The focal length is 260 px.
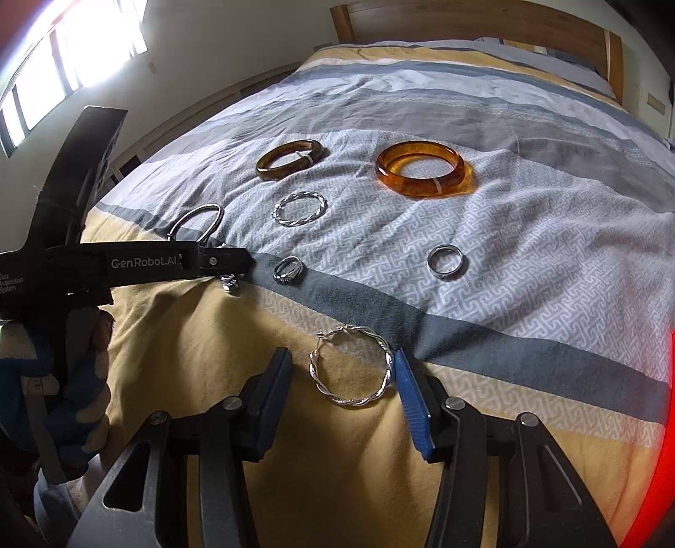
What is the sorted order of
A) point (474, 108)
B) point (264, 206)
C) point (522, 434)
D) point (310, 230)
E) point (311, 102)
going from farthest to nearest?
point (311, 102)
point (474, 108)
point (264, 206)
point (310, 230)
point (522, 434)

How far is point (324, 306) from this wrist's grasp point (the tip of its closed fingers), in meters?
0.029

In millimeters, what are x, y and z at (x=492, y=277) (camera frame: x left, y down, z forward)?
(-77, -5, 119)

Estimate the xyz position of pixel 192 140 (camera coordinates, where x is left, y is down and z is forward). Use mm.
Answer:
(403, -392, 526)

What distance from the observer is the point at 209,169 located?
290mm

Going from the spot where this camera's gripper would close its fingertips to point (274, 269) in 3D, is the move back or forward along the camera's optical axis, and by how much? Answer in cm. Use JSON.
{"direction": "forward", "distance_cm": 2.5}

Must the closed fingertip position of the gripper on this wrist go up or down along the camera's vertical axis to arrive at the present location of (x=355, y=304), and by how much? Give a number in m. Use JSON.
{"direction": "up", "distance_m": 0.028}

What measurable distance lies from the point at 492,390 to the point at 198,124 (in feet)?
5.654

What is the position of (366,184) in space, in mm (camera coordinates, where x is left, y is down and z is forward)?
(-18, -80, 192)

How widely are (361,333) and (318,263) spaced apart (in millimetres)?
52

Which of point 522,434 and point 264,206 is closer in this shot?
point 522,434

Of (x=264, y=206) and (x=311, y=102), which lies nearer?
(x=264, y=206)

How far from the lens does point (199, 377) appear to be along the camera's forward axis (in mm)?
116

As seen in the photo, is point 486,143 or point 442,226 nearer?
point 442,226

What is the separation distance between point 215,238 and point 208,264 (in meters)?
0.064

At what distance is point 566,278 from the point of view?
0.343 feet

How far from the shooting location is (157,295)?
16.6 cm

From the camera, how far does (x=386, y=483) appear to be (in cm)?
7.6

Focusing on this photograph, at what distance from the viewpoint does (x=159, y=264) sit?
113mm

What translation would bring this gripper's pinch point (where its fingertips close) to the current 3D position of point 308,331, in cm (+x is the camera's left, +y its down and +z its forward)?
(1.8, -1.5, -0.5)

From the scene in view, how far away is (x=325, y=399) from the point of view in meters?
0.103

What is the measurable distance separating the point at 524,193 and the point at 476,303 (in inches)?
4.41

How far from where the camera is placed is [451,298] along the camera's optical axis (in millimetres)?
118

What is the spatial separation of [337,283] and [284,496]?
10.8 cm

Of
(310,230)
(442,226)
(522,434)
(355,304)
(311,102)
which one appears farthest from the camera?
(311,102)

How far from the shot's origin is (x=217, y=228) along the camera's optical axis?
200mm

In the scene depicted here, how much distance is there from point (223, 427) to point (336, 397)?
53 millimetres
